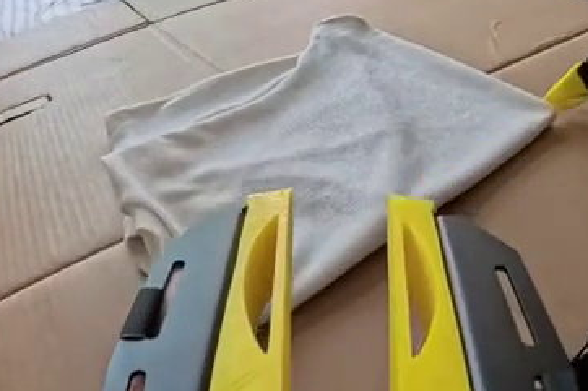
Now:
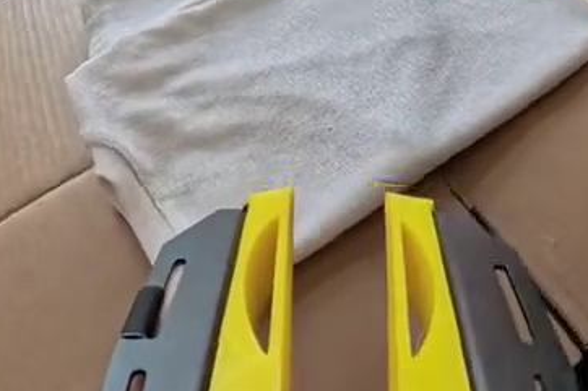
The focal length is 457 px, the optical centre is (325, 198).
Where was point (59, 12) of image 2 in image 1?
[82, 128]
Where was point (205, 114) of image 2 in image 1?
[221, 193]
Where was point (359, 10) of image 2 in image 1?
[340, 117]
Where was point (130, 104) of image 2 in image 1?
[158, 186]
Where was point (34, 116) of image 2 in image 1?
[63, 205]
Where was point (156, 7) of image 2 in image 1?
[172, 122]
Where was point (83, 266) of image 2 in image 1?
[109, 317]
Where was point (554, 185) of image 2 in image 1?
[517, 231]
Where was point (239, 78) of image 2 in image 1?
[246, 168]
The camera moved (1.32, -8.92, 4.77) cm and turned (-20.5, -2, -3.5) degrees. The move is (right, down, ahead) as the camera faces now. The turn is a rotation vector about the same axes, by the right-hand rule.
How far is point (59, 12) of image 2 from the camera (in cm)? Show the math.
Same point in image 1: (82, 128)
Lens distortion: too large to triangulate
Depth ≈ 45.6 cm
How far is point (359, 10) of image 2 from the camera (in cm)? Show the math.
Same point in image 1: (340, 117)
Lens distortion: too large to triangulate
Depth ≈ 38.8 cm
